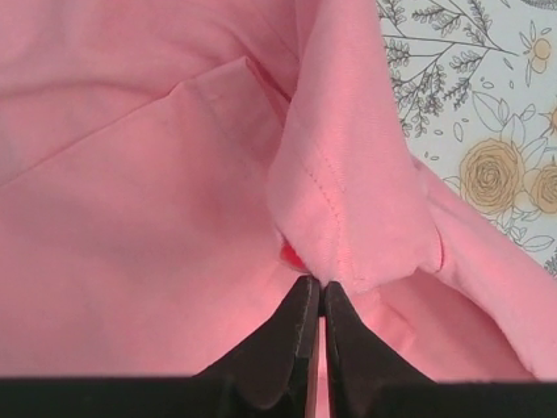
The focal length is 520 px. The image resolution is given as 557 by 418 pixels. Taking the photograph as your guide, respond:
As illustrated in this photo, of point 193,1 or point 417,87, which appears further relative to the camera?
point 417,87

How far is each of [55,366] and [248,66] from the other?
147mm

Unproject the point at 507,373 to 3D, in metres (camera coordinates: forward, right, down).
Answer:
(0.239, 0.112, 0.081)

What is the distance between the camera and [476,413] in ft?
0.103

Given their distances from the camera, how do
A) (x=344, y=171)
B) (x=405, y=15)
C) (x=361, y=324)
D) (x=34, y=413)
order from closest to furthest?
(x=34, y=413), (x=361, y=324), (x=344, y=171), (x=405, y=15)

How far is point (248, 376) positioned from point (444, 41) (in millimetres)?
216

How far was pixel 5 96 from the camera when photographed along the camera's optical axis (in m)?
0.208

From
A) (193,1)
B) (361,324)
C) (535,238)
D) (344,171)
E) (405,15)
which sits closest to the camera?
(361,324)

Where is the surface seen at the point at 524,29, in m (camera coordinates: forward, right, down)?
(0.255, 0.126, -0.092)

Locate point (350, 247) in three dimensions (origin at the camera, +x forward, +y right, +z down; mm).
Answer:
(158, 22, 12)

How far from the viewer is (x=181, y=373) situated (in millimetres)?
227

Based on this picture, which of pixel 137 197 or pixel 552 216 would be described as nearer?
pixel 137 197

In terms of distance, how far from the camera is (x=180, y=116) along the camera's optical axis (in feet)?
0.721

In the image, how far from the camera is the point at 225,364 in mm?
86

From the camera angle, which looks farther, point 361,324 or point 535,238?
point 535,238

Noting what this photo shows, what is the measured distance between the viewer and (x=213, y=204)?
224 mm

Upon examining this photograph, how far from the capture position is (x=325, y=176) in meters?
0.155

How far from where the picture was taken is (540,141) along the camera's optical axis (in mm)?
264

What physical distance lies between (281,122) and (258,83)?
19 millimetres

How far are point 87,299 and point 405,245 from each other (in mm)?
131

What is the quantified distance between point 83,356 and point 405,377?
17.5 cm

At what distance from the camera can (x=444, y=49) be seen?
0.246 metres

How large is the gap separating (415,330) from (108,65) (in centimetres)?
17.6
